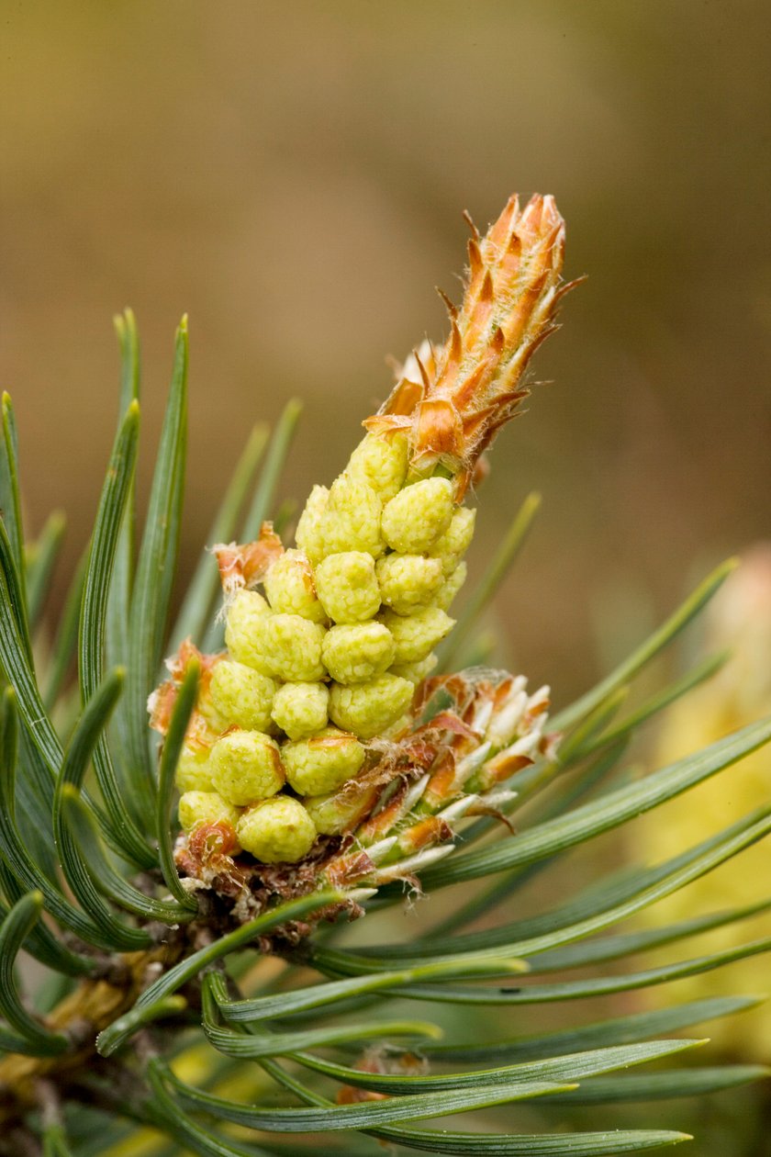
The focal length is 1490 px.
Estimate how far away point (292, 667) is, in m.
0.095
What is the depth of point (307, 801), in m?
0.098
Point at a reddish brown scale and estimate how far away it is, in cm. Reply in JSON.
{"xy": [248, 560], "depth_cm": 10.3}
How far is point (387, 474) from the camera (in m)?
0.095
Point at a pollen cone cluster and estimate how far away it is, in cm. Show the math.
Position in the image: (373, 609)
Endpoints: (271, 863), (539, 196)
Size in the image = sqrt((539 - 271)^2 + (863 - 196)^2) = 719 px
Physical size ≈ 4.6 cm
Distance = focal length * physical size / size in the image = 1490 * 4.6 / 719 = 9.5 cm
